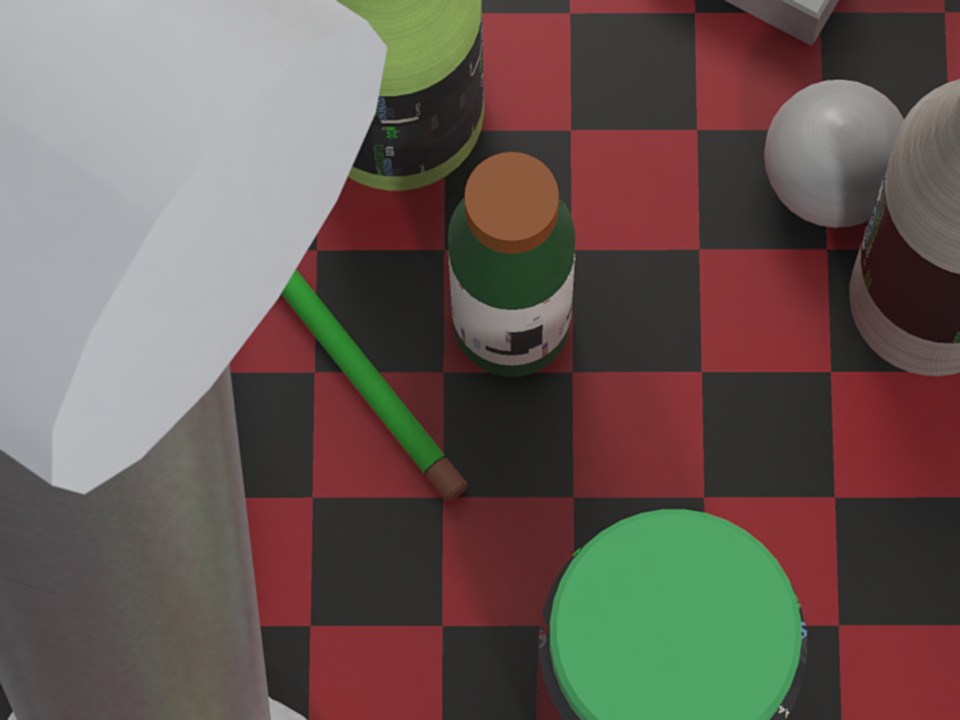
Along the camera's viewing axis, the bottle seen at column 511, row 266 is one hundred four centimetres out.
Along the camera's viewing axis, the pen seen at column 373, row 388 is one hundred thirteen centimetres out.
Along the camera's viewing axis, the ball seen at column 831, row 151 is one hundred eleven centimetres out.
